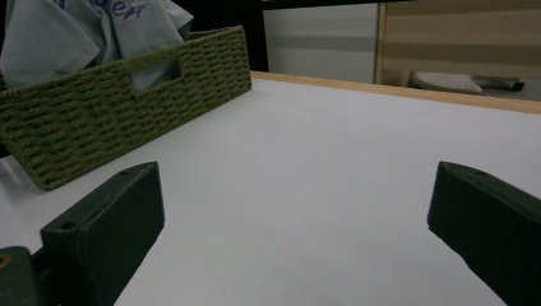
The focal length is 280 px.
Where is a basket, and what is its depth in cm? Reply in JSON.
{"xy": [78, 119], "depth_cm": 33.8}
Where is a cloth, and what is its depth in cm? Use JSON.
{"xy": [68, 35], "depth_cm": 33.2}
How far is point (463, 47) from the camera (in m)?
1.222
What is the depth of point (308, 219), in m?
0.242
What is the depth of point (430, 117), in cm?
36.5
